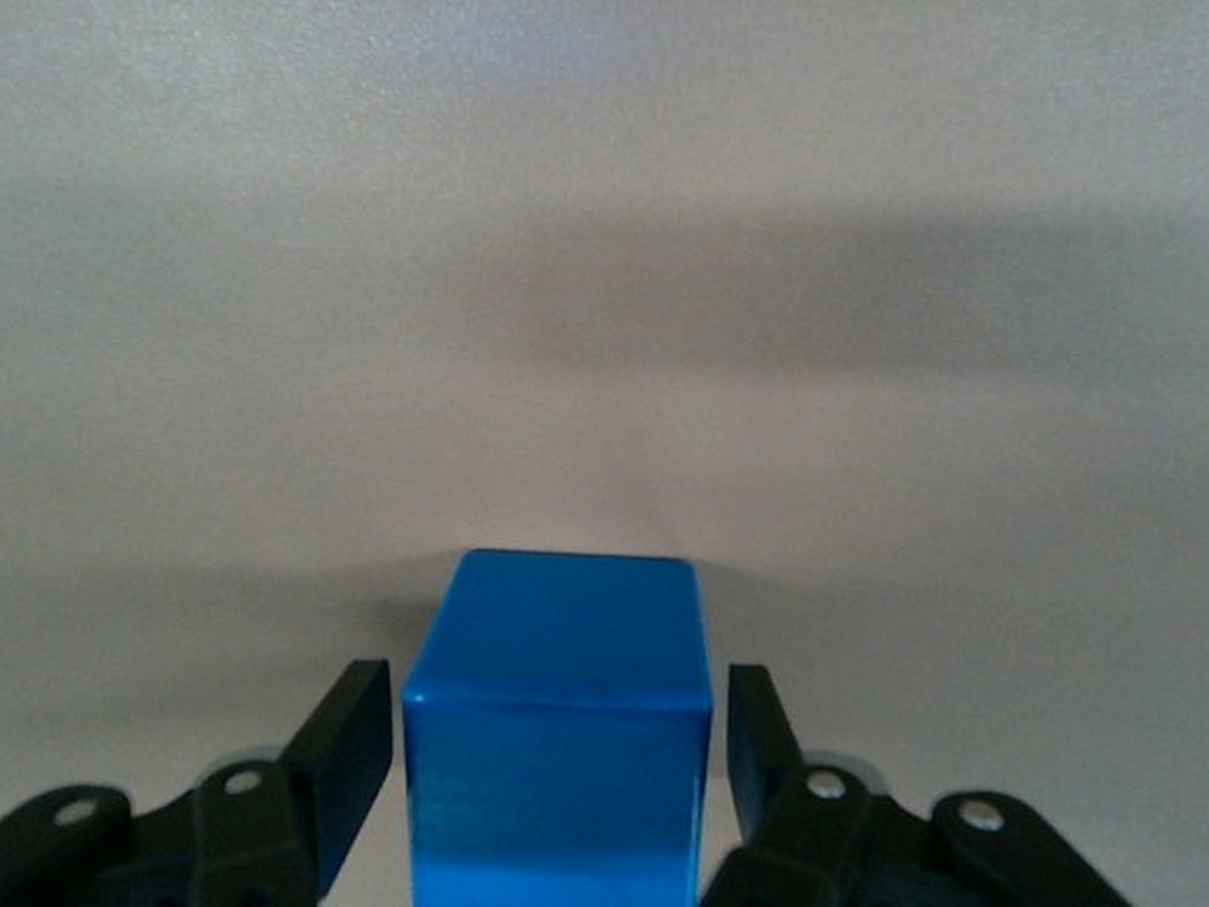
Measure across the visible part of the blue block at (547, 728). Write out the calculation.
Actual size ≈ 5.0 cm
Edges: (405, 728), (709, 728)
Size in the image = 709 − 405 = 304 px
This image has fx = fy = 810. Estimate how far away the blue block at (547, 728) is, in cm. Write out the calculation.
Depth = focal length × actual size ÷ size in the image = 810 × 5.0 ÷ 304 = 13.3 cm
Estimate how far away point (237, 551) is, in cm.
17.8
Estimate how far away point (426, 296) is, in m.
0.160
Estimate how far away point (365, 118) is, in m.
0.150
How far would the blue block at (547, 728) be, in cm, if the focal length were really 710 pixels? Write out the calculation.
Depth = focal length × actual size ÷ size in the image = 710 × 5.0 ÷ 304 = 11.7 cm
